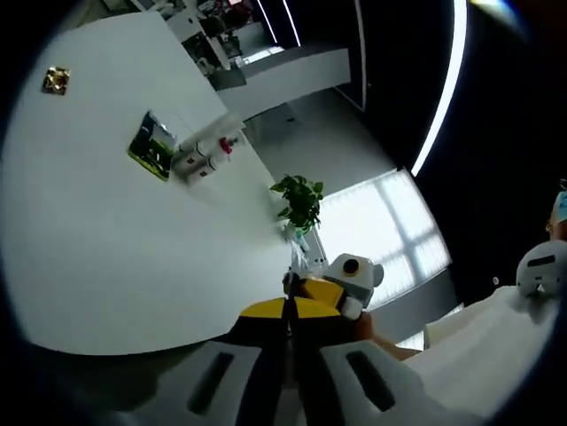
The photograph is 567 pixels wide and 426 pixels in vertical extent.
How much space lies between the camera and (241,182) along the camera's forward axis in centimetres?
81.8

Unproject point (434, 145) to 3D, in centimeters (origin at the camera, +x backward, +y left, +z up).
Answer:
(-151.6, -167.0, 77.1)

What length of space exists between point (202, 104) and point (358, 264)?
81.2 cm

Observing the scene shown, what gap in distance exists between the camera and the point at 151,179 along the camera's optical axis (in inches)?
10.99

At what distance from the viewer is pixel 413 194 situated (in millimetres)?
2406

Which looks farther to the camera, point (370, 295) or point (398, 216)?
point (398, 216)

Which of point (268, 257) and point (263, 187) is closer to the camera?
point (268, 257)

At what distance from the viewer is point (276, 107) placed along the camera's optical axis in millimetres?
3551

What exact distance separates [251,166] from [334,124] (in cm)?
266.3

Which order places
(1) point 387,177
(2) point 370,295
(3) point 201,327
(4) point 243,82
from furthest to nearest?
(1) point 387,177 > (4) point 243,82 > (3) point 201,327 > (2) point 370,295

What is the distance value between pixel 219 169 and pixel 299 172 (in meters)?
2.414

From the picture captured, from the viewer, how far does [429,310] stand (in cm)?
174.3

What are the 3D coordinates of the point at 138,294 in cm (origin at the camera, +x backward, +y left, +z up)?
(-17.6, 20.1, -10.9)

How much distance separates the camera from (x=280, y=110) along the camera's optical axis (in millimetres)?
3513

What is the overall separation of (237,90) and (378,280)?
9.536ft

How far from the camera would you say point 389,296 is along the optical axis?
6.704 feet

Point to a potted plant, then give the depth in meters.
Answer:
[299, 199], 1.138 meters

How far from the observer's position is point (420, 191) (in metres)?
2.366

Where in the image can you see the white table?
(106, 257)
